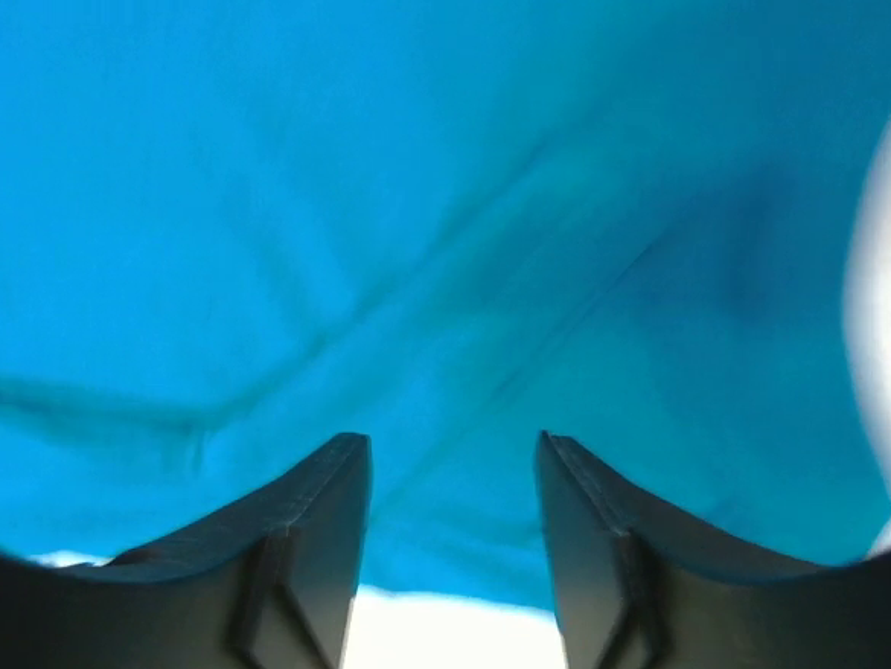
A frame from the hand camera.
Q1. Distance the end effector must still advance to draw even with the teal fabric located at x=448, y=229? (Unit: mm) Roughly is fine. Leave out the unit.
A1. 75

